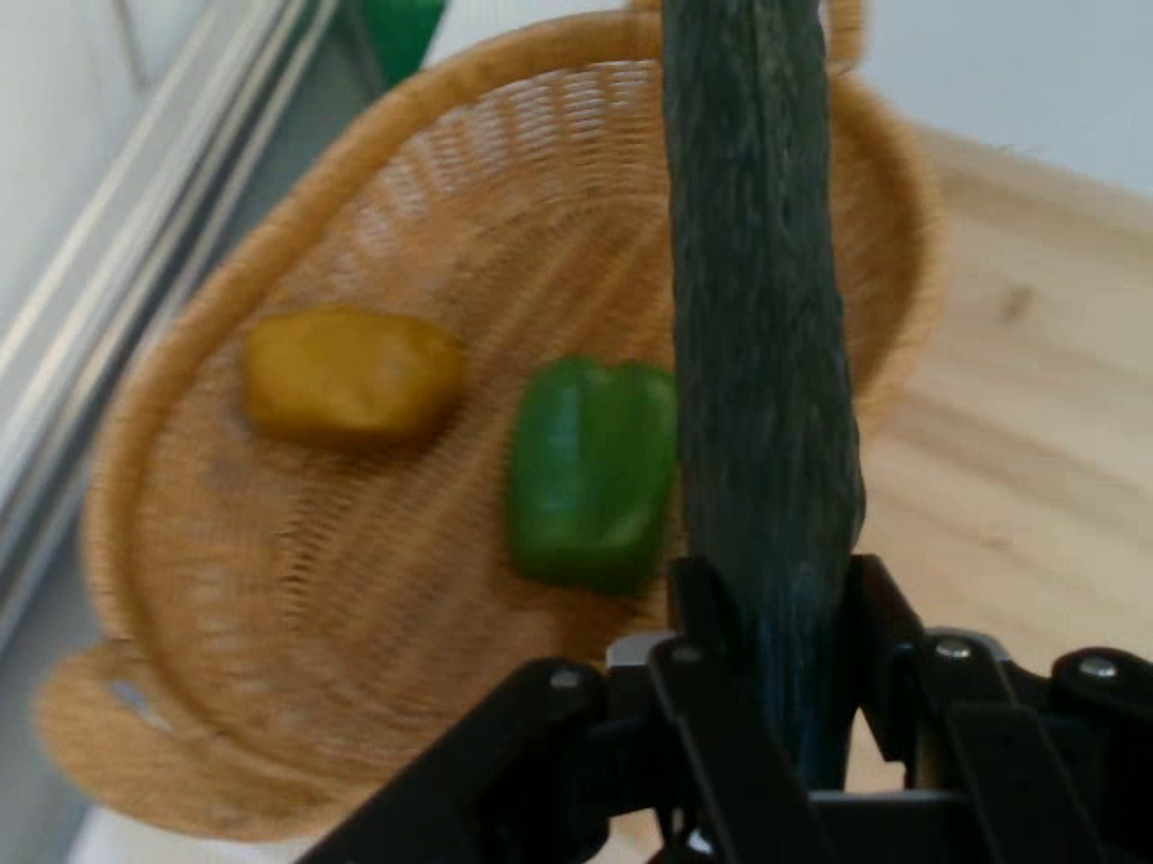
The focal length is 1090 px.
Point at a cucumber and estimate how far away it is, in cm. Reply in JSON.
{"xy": [757, 305], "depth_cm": 17.5}
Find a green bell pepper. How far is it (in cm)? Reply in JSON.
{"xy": [588, 472], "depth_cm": 38.2}
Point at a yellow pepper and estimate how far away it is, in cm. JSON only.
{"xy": [354, 377], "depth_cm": 42.9}
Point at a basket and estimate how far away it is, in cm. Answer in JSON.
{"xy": [235, 594], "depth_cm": 43.6}
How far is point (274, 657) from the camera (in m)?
0.425
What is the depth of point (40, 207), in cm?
63.7
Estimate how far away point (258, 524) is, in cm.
45.6
